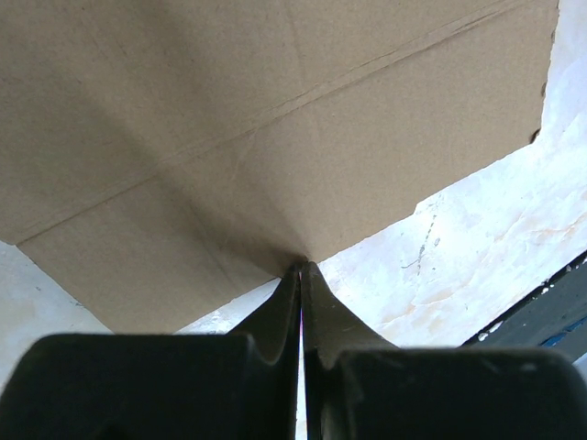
Prompt: Which object lies further away from the lens, the point at (265, 272) or the point at (98, 375)?
Response: point at (265, 272)

Prompt: Say the depth of the point at (382, 221). Measure in mm. Number only.
Response: 152

Prompt: Can you measure the point at (230, 236) to the point at (59, 33) (mm)? Number only.
Response: 71

Prompt: What's the depth to the point at (230, 236) (mm)? Number only.
Response: 132

